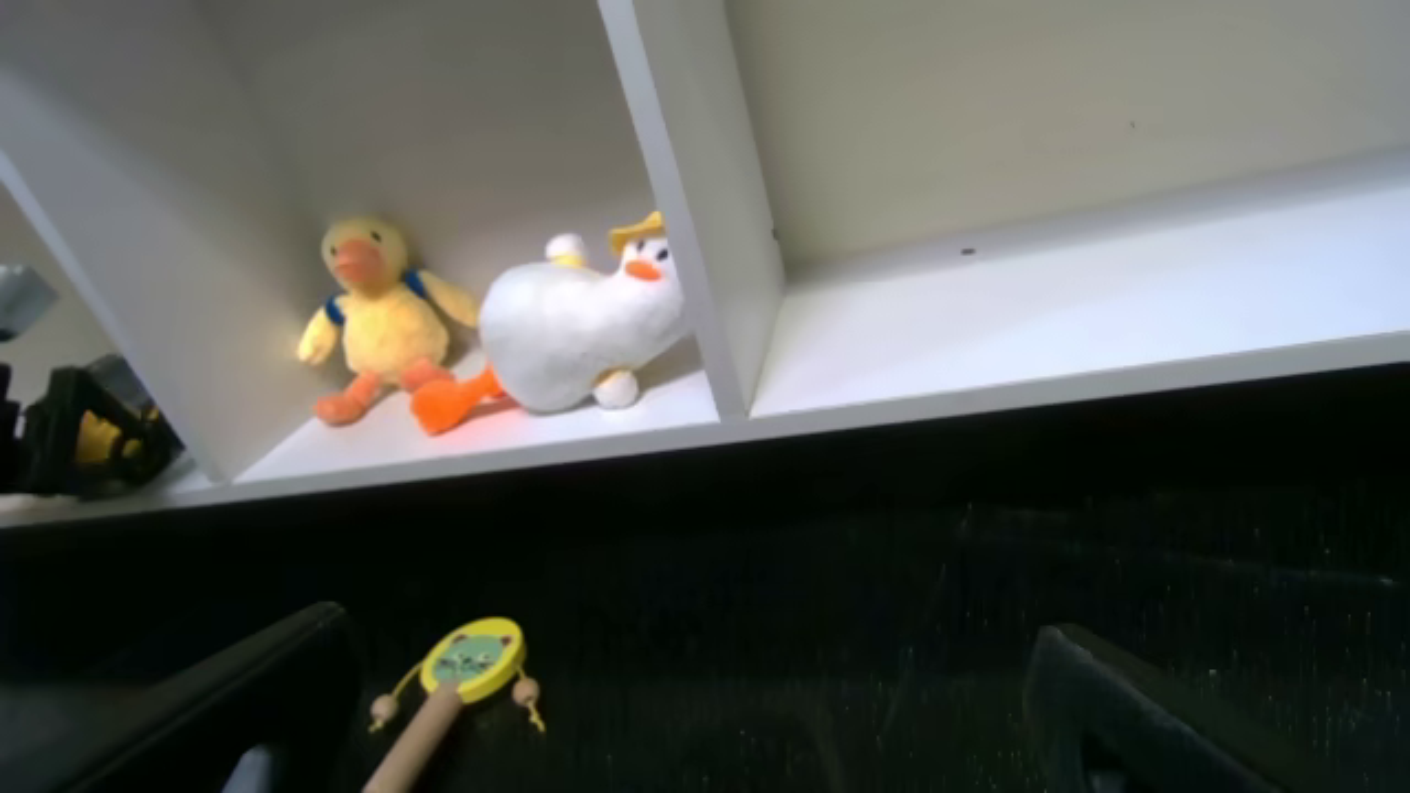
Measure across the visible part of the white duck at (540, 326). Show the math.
True span ≈ 6.6 cm
Opposite edges: (526, 265), (561, 408)
Apparent span = √((561 - 526)² + (408 - 265)²) = 147 px
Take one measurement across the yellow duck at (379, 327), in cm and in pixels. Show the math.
True span ≈ 7.3 cm
Opposite edges: (315, 313), (448, 343)
Apparent span = √((448 - 315)² + (343 - 313)²) = 136 px
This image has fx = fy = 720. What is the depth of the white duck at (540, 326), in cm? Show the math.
Depth = focal length · true span / apparent span = 720 · 6.6 / 147 = 32.3 cm
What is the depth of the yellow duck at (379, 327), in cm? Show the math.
Depth = focal length · true span / apparent span = 720 · 7.3 / 136 = 38.6 cm
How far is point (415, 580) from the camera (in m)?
0.398
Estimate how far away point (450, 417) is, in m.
0.349
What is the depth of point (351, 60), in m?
0.374
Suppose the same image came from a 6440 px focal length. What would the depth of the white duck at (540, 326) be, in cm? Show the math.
Depth = focal length · true span / apparent span = 6440 · 6.6 / 147 = 289.1 cm
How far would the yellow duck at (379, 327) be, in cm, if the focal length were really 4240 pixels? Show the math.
Depth = focal length · true span / apparent span = 4240 · 7.3 / 136 = 227.6 cm
